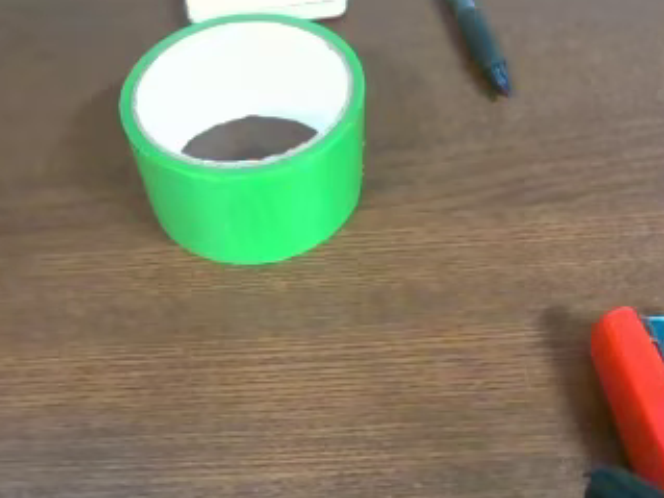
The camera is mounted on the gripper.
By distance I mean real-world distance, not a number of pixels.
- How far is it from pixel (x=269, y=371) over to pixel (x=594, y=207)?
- About 14.1 cm apart.
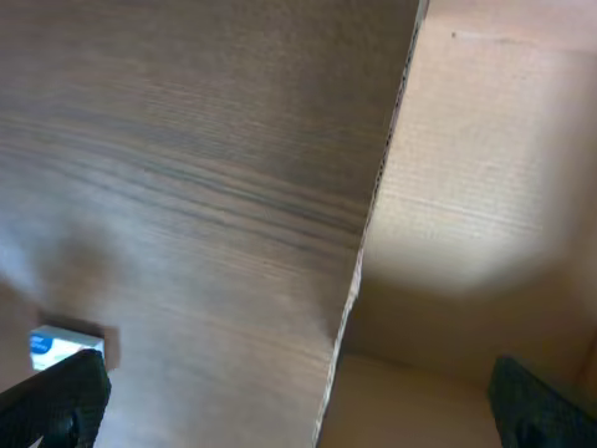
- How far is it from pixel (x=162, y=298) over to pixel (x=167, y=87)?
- About 13.5 cm apart.
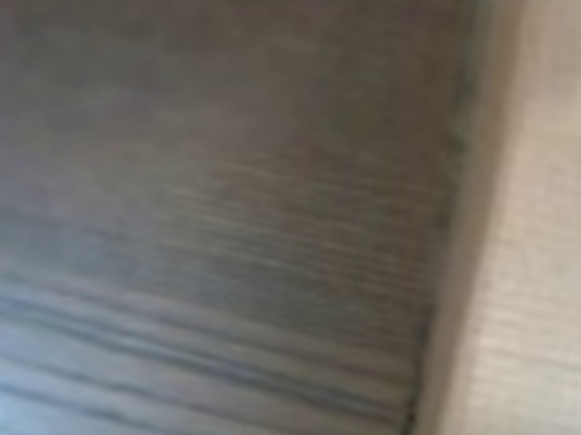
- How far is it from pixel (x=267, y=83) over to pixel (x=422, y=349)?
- About 7.4 cm apart.
